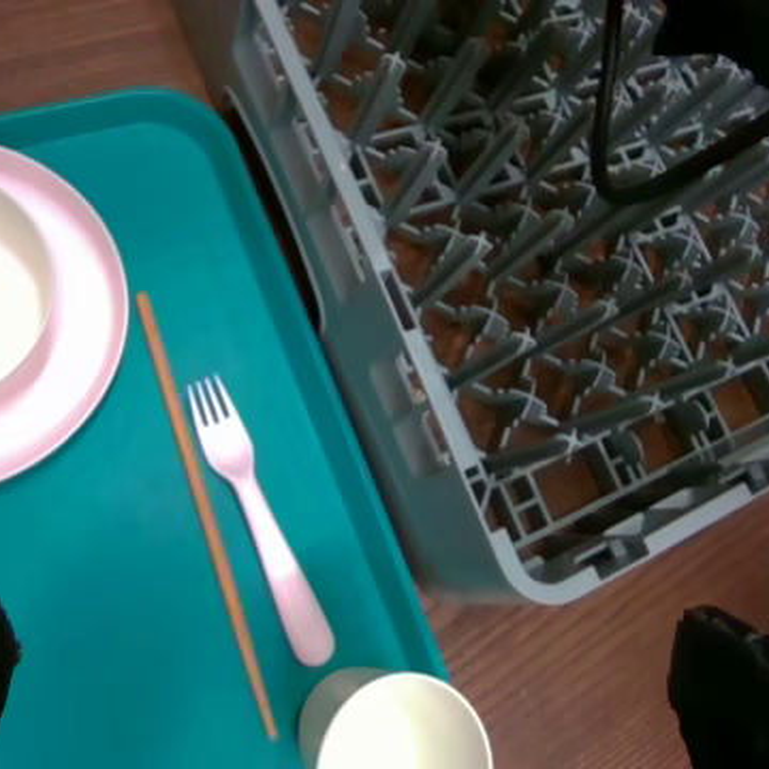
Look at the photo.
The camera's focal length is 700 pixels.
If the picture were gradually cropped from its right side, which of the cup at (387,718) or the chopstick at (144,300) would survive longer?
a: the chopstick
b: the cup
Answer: a
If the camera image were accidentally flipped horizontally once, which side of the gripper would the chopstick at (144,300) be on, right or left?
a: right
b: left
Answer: a
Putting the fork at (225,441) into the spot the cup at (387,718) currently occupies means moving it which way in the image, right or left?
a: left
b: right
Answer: b
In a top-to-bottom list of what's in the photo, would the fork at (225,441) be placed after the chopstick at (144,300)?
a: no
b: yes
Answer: b
